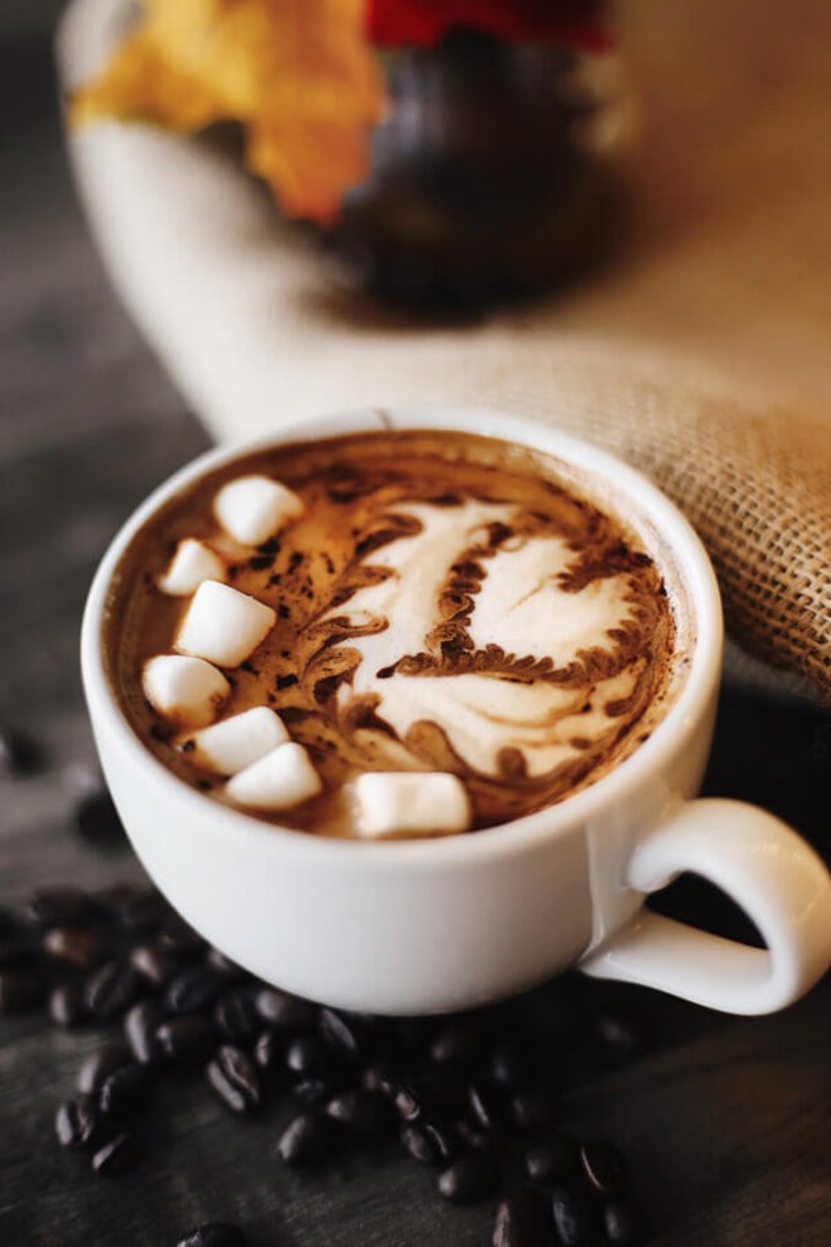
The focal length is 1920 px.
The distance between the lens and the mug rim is 261 mm.
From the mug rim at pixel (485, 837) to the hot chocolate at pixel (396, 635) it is 47 mm.
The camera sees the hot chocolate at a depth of 298 mm.
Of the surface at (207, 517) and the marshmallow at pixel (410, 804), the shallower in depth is the marshmallow at pixel (410, 804).
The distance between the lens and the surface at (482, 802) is 274 mm.
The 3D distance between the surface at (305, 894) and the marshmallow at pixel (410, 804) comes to 19 mm.
